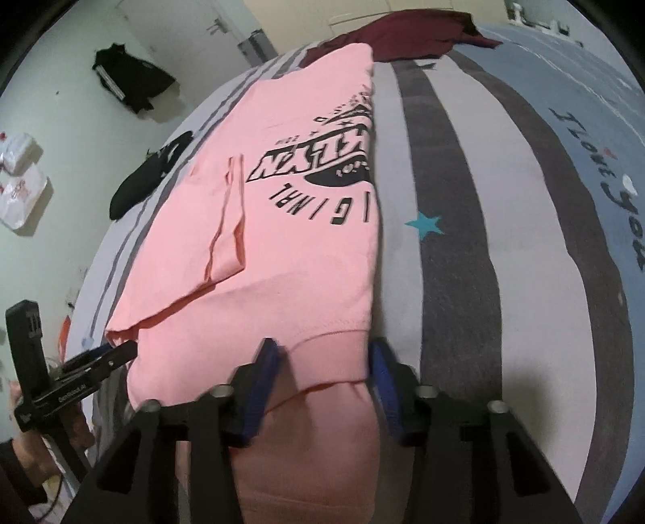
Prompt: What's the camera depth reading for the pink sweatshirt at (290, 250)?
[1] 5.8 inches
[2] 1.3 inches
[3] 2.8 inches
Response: 1

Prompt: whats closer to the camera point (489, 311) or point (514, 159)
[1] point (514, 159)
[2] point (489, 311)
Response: 2

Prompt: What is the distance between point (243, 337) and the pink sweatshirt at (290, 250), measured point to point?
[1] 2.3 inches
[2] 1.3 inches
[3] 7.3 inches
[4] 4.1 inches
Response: 1

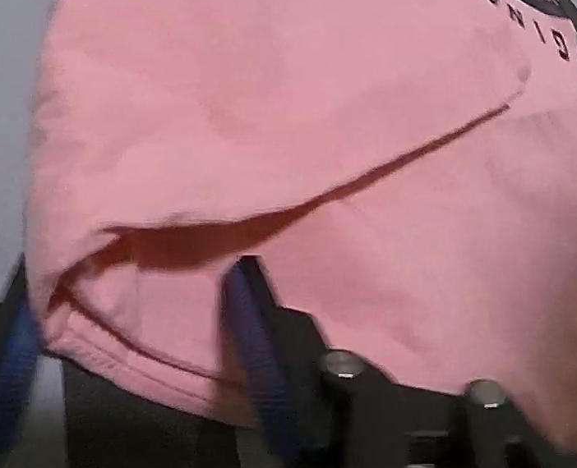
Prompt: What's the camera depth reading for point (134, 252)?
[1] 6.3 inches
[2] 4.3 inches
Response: 2

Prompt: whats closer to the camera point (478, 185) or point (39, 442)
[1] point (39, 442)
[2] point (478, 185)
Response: 1

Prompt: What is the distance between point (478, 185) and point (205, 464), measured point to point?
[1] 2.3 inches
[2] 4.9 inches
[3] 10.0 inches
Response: 2

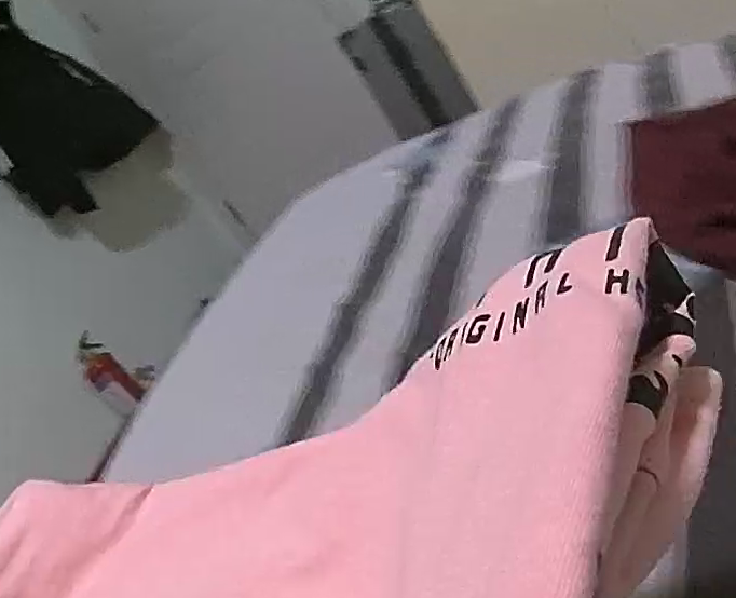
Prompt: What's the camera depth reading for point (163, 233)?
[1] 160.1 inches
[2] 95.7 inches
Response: 2

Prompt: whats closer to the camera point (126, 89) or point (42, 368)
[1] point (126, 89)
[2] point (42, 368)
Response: 2

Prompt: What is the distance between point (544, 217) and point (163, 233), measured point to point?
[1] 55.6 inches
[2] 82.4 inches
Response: 2

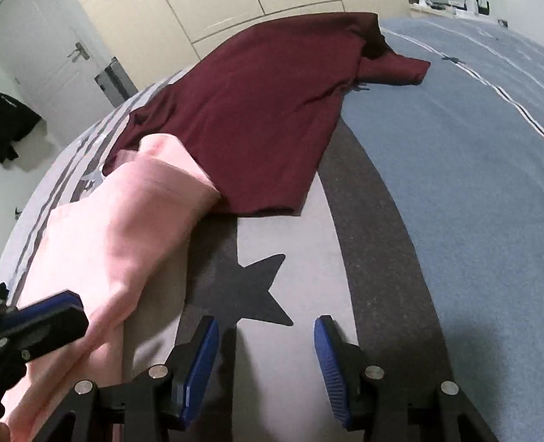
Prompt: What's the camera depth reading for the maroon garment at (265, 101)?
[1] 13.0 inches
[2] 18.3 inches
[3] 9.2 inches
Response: 3

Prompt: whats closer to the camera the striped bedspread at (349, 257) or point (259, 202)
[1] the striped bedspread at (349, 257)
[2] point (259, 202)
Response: 1

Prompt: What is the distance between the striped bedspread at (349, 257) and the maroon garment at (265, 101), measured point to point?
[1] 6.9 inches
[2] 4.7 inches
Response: 1

